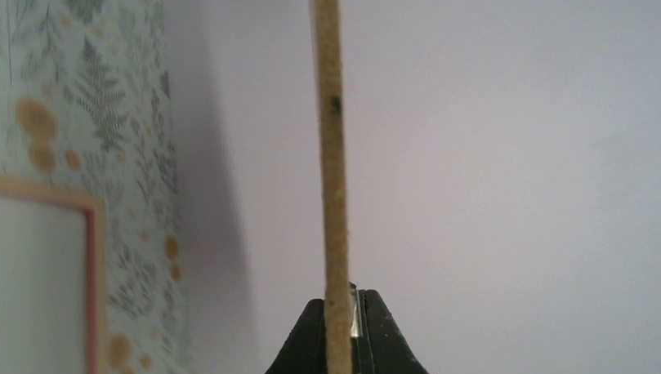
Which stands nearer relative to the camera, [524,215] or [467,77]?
[524,215]

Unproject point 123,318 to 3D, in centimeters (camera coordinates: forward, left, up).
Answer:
(43.4, 26.0, -16.6)

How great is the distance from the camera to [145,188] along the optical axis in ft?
1.743

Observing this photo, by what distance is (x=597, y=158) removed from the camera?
1.679ft

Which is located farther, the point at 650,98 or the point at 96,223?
the point at 650,98

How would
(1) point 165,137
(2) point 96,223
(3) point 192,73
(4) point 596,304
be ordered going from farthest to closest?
(3) point 192,73
(1) point 165,137
(4) point 596,304
(2) point 96,223

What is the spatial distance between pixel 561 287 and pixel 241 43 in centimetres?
66.4

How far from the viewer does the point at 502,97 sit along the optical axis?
0.549 meters

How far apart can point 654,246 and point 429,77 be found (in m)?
0.402

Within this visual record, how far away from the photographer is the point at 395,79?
1.920 ft

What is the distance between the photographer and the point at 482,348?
500 mm

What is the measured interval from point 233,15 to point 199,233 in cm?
41.3

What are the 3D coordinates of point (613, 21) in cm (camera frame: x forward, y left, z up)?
(54.1, -43.5, 25.5)

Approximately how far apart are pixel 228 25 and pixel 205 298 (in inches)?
19.69

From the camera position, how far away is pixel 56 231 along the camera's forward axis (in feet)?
1.203

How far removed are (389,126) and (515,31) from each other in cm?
25.2

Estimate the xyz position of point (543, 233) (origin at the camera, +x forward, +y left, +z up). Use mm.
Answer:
(510, -312, -69)

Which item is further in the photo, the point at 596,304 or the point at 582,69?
the point at 582,69

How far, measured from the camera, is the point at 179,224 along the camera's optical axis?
0.606 meters

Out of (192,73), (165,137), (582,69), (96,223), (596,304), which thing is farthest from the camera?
(192,73)

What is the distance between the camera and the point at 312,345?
0.212ft

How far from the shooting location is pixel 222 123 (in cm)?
63.3

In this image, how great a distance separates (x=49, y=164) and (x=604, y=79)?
2.450 feet
